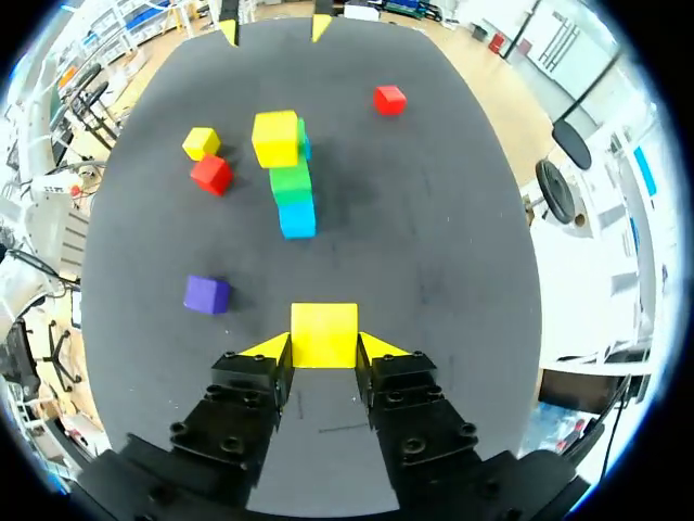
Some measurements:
the spot at pixel (364, 150) or the spot at pixel (323, 350) in front = spot at pixel (323, 350)
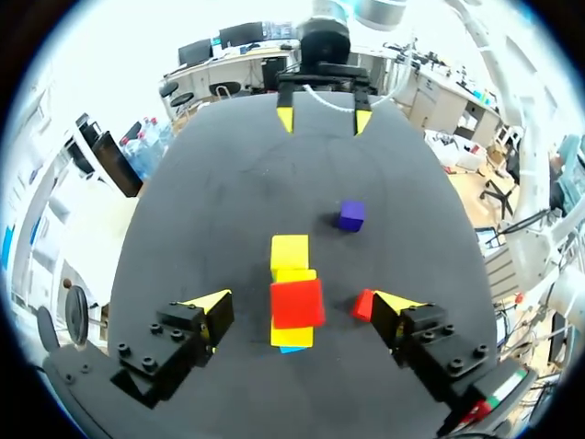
the spot at pixel (178, 121) or the spot at pixel (445, 106) in front = spot at pixel (445, 106)
